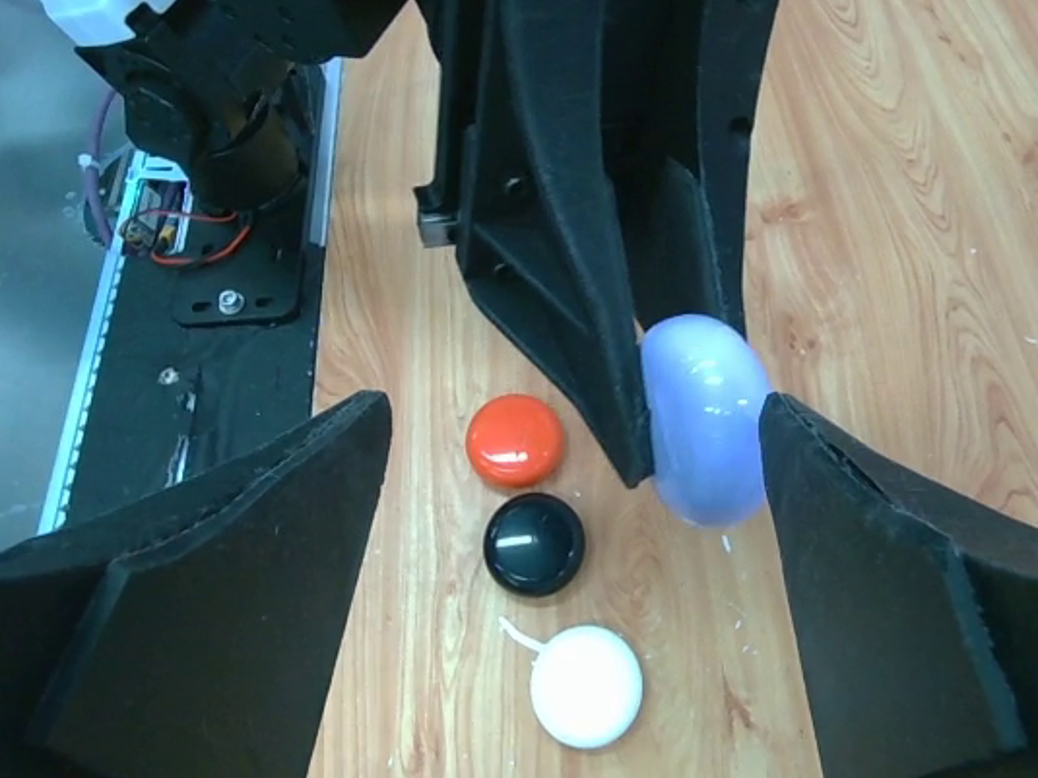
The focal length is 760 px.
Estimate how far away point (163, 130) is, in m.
0.369
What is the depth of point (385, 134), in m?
0.501
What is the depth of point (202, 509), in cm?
8.8
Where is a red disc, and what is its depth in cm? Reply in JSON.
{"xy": [515, 443], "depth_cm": 37.9}
